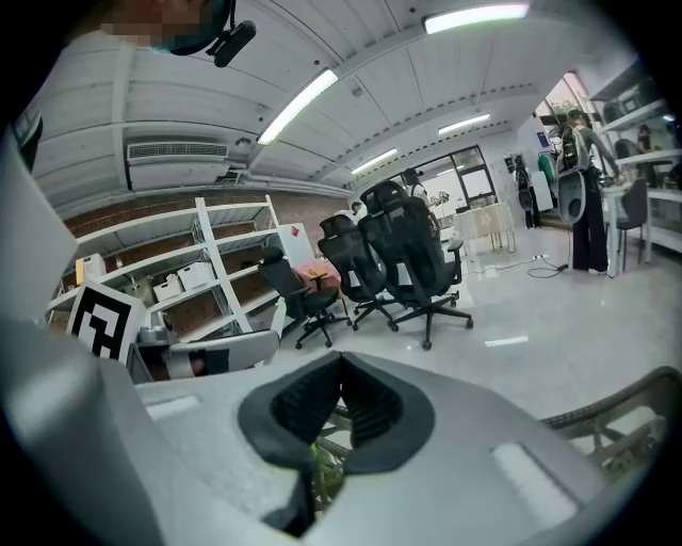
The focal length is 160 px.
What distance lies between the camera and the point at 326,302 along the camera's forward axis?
62.22 inches

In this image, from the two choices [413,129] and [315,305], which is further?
[413,129]

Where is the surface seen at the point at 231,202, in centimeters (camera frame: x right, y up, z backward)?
(-191.7, 120.4, -231.8)

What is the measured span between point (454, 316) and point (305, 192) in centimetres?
395.5

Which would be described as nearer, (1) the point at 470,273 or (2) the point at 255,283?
(1) the point at 470,273

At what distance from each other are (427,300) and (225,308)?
245.9cm

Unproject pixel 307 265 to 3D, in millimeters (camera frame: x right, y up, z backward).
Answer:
(-560, 109, -2478)

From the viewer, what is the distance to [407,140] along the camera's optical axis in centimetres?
311.6

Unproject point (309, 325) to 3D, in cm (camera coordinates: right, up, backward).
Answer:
(-43.8, -70.2, -201.4)

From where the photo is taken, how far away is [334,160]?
3.426m

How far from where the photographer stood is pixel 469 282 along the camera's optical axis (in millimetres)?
1674

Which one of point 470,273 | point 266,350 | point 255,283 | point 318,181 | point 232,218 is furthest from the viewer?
point 318,181

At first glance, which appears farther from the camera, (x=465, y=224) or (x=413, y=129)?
(x=413, y=129)

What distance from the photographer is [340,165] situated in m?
3.455

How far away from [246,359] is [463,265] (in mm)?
2931

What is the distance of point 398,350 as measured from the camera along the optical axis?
3.735 feet

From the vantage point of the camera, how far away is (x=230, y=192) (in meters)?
2.315

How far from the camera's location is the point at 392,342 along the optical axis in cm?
124.8

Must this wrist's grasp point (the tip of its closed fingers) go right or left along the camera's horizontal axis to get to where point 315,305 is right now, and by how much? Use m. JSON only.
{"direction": "left", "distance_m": 0.261}

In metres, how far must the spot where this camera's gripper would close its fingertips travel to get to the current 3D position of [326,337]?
1.577

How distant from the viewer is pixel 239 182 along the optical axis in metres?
2.224

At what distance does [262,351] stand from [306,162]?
3.962 m

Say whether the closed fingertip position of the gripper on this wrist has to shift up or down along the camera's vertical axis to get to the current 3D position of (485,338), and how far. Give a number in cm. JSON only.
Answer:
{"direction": "down", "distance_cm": 40.8}

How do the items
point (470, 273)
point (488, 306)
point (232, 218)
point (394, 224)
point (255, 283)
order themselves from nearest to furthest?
point (394, 224), point (488, 306), point (470, 273), point (232, 218), point (255, 283)

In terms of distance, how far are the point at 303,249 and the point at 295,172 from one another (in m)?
2.143

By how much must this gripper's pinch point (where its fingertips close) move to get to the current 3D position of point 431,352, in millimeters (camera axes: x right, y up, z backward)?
(625, -514, -876)

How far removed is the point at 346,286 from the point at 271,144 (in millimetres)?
2528
